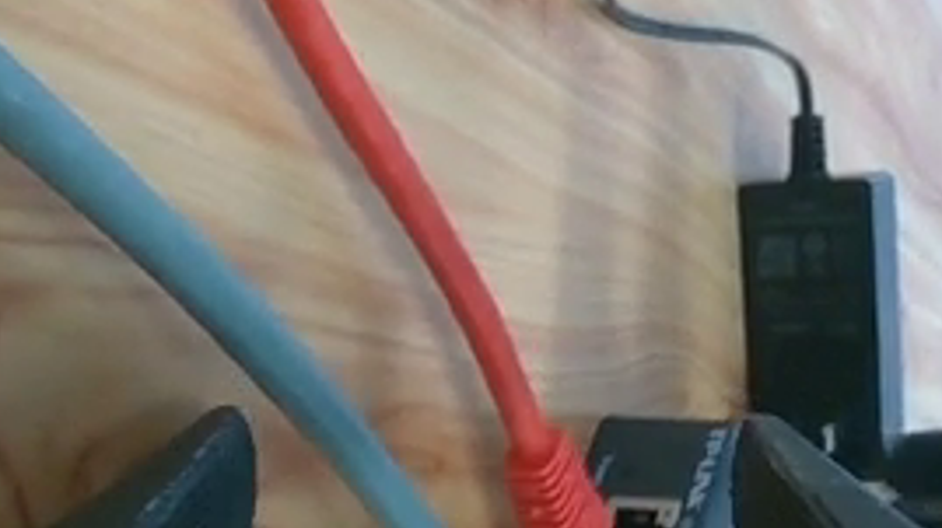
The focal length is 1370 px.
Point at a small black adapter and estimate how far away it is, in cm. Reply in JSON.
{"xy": [814, 232], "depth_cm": 32.2}
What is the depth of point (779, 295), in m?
0.328
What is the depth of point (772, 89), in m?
0.358
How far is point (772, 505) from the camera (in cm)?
13.2
